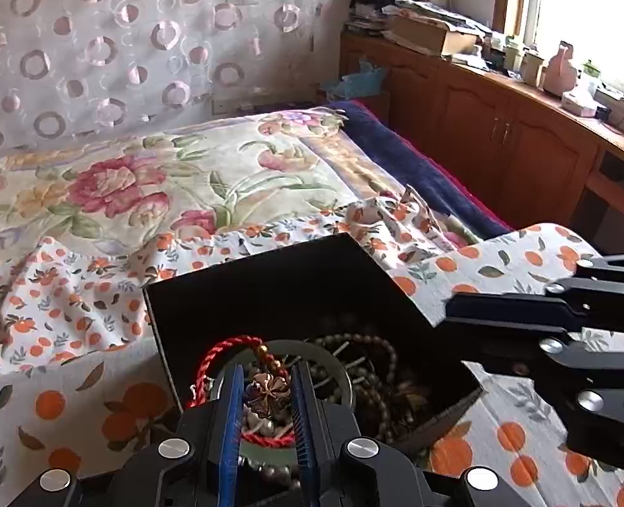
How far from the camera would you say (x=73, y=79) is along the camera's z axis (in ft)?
4.713

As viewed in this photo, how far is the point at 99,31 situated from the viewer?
1.372 meters

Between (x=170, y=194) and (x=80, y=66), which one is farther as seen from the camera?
(x=80, y=66)

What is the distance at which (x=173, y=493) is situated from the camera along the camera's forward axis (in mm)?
63

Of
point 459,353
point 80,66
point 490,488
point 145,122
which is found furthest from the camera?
point 145,122

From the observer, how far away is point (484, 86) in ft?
4.335

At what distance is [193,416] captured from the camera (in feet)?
0.298

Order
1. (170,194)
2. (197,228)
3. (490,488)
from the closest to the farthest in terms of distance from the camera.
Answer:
(490,488)
(197,228)
(170,194)

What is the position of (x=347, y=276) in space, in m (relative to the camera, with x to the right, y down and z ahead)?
(0.022, 0.014, 0.238)

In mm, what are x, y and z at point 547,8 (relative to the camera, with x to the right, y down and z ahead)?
(1184, -1199, 1363)

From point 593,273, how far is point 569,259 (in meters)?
0.243

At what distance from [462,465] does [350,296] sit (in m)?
0.123

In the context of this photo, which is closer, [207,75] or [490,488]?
[490,488]

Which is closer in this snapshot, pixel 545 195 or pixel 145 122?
pixel 545 195

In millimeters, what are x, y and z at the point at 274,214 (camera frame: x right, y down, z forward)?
(-79, -82, 823)

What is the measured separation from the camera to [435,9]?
1496 millimetres

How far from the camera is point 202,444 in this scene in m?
0.079

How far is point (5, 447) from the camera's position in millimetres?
153

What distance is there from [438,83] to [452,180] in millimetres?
730

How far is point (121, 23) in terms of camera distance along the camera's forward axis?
1.403m

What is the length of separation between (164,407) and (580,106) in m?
1.474

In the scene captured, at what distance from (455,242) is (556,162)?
0.696m

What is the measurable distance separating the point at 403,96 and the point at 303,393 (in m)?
1.866
